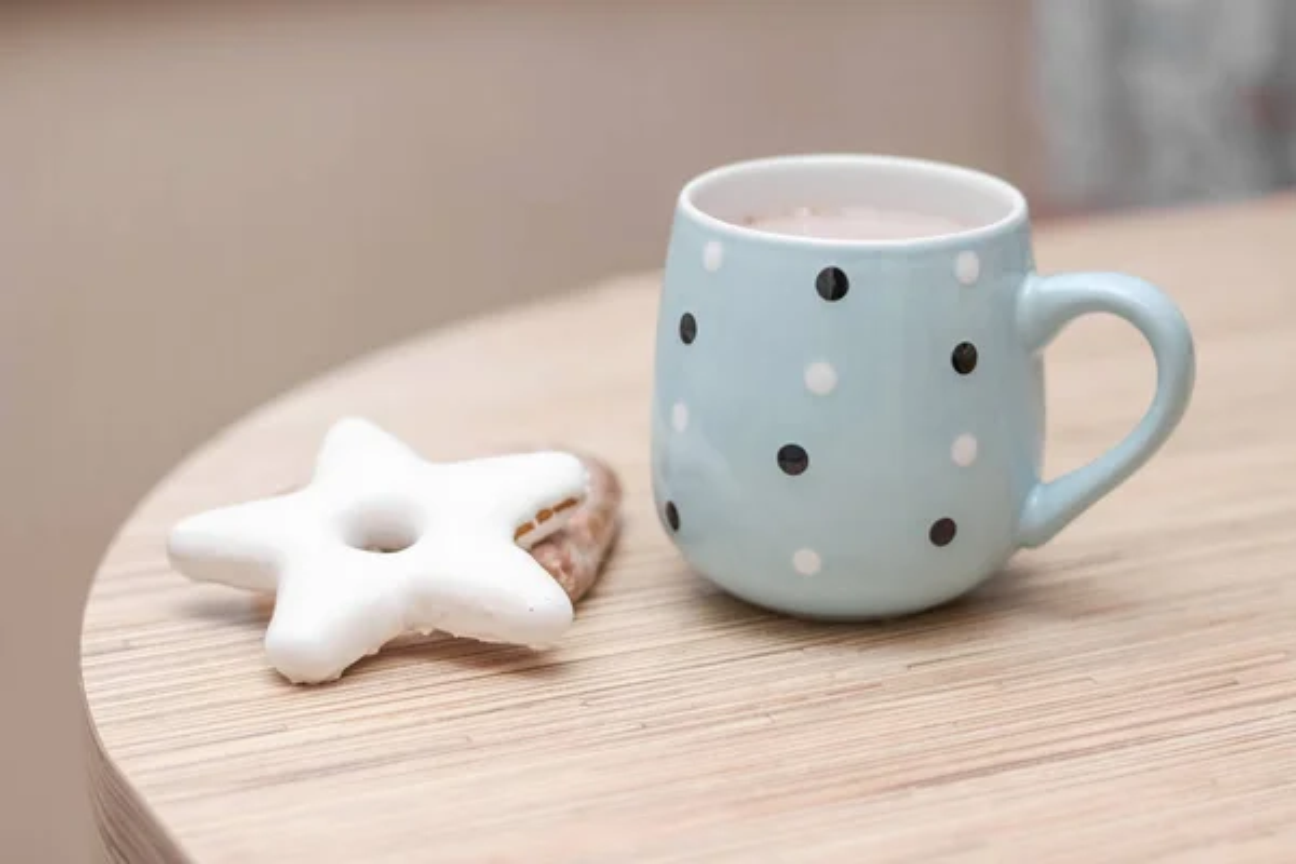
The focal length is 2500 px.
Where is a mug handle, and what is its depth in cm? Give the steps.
Position in the image: (1158, 415)
Edges: (1050, 538), (1124, 275)
Size in pixels = √((1124 − 1050)² + (538 − 275)²) = 273 px
Physical size ≈ 6.2 cm
Depth = focal length × physical size / size in pixels = 2500 × 6.2 / 273 = 56.8 cm
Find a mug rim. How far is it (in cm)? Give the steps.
Position in the image: (871, 163)
Edges: (681, 193), (1027, 206)
Size in pixels = √((1027 − 681)² + (206 − 193)²) = 346 px
Physical size ≈ 8.2 cm
Depth = focal length × physical size / size in pixels = 2500 × 8.2 / 346 = 59.2 cm
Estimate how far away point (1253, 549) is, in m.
0.62
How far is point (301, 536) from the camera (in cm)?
57.3
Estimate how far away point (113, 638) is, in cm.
57.6
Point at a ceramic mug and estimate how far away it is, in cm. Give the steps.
Position in the image: (873, 389)
Edges: (653, 411), (1193, 355)
Size in pixels = √((1193 − 653)² + (411 − 355)²) = 543 px
Physical size ≈ 12.3 cm
Depth = focal length × physical size / size in pixels = 2500 × 12.3 / 543 = 56.6 cm
